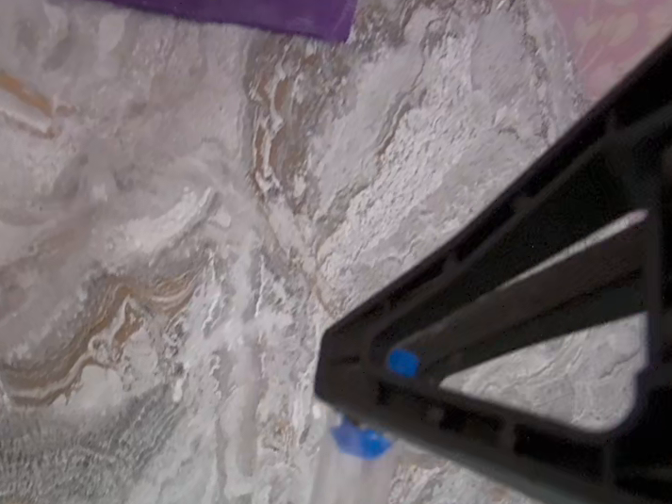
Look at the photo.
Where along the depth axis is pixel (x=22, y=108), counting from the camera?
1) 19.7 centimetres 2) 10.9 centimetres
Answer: 1) 19.7 centimetres
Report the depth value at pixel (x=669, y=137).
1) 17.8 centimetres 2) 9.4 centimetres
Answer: 2) 9.4 centimetres
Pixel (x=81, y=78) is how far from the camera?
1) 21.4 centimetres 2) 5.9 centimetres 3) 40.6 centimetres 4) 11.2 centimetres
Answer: 1) 21.4 centimetres
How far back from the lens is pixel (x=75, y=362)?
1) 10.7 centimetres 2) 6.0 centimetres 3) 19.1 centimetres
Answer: 3) 19.1 centimetres
